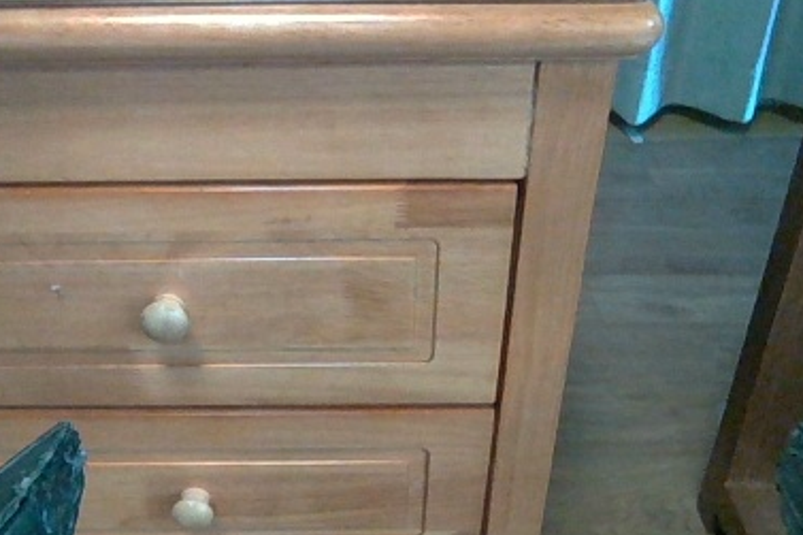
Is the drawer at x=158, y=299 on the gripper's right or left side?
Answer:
Left.
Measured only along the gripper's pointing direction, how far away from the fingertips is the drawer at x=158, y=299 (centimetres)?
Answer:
31.5 cm.
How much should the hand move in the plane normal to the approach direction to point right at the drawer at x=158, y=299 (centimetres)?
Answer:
11.2 cm to the left, then 18.6 cm down.
